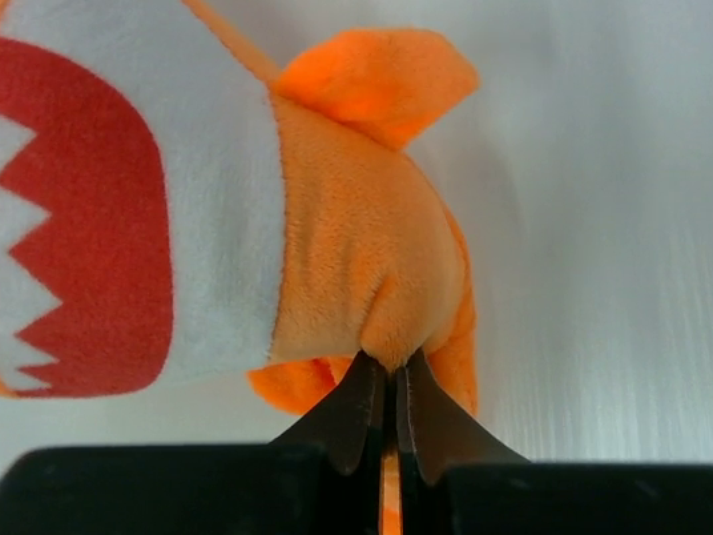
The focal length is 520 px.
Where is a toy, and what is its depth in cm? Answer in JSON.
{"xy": [185, 210], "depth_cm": 11.9}
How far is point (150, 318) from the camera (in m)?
0.122
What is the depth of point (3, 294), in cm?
11.8
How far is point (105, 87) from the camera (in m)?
0.114
